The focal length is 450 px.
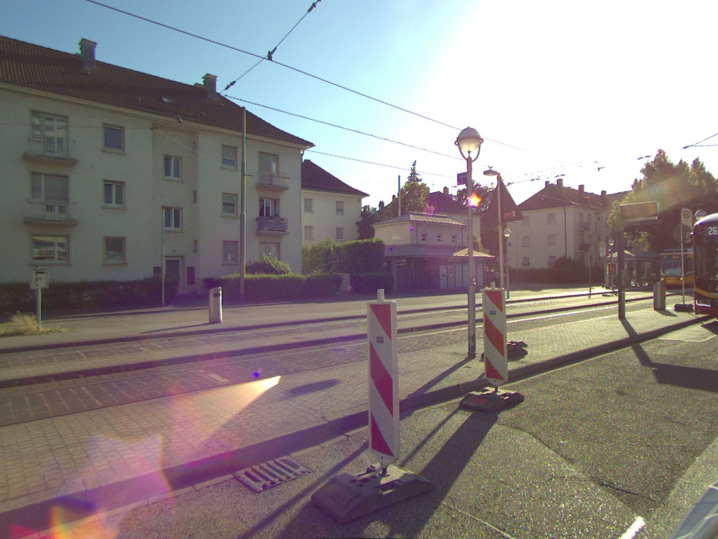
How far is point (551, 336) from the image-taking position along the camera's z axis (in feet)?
30.5

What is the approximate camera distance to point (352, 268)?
1281 inches

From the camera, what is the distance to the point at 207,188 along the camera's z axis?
27035 millimetres

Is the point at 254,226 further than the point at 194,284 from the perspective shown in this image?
Yes

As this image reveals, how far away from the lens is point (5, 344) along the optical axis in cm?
978

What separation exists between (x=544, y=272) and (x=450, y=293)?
27401 mm

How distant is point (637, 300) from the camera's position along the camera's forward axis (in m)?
21.3

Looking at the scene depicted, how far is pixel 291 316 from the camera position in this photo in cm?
1496

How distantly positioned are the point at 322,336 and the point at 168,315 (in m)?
9.19

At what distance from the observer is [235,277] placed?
23.8 metres

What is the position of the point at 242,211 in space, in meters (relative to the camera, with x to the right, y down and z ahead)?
(-7.40, -3.56, 28.50)

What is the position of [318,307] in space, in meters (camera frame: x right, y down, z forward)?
(-1.76, 1.60, 19.54)

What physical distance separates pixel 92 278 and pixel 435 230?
24.8m

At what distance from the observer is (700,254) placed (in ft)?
42.7

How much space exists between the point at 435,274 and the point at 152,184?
20747 millimetres

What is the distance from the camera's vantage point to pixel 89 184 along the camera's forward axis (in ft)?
75.7

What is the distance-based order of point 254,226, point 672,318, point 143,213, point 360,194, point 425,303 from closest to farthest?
point 672,318 < point 425,303 < point 143,213 < point 254,226 < point 360,194

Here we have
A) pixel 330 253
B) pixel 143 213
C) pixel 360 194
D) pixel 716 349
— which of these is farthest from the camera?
pixel 360 194

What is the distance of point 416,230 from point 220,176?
621 inches

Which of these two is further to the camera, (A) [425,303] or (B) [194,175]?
(B) [194,175]

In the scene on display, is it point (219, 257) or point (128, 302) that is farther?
point (219, 257)

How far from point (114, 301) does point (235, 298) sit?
5.78 m

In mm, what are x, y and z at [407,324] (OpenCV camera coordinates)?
(1293, 1414, 11779)
